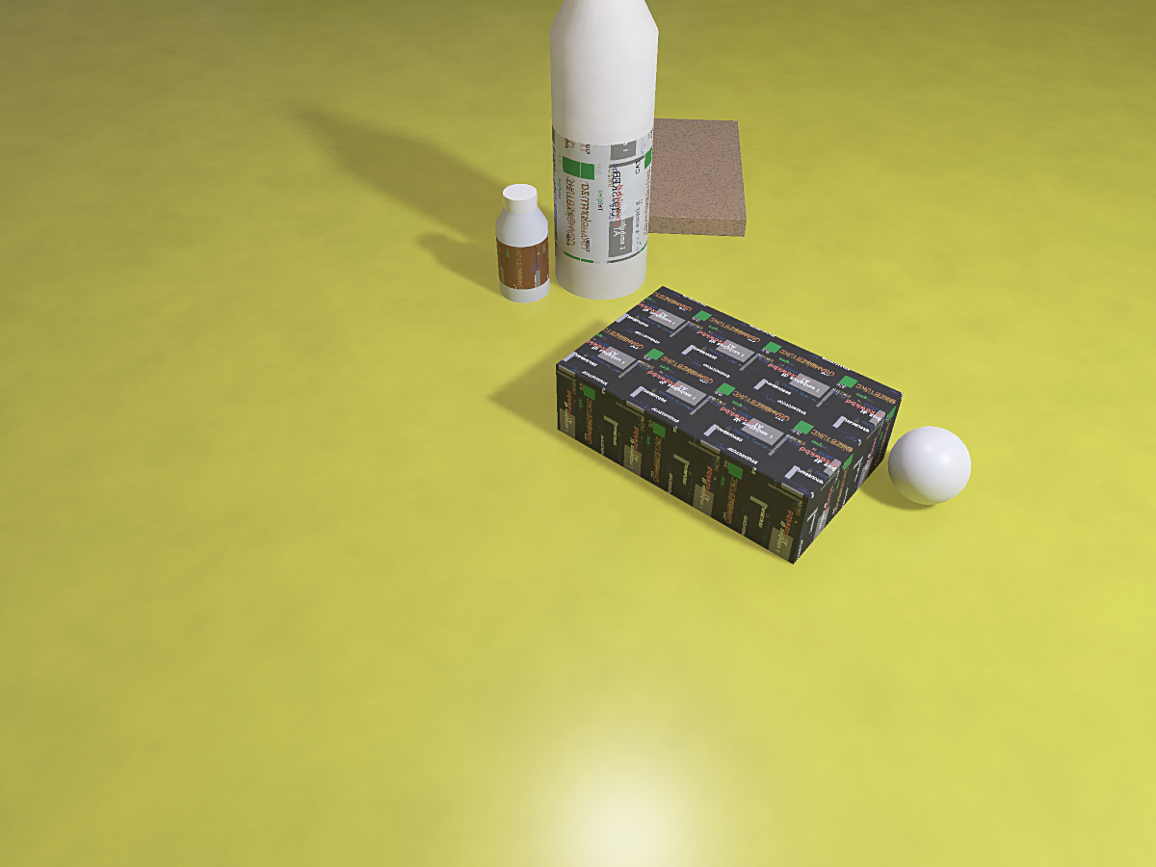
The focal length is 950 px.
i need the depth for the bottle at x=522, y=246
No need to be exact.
Approximately 85 centimeters

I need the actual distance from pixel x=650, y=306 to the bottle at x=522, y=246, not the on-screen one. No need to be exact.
Approximately 15 centimeters

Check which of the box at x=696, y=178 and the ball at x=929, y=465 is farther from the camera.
The box

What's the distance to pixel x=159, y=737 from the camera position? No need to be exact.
Approximately 56 centimeters

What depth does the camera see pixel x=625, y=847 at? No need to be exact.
Approximately 52 centimeters

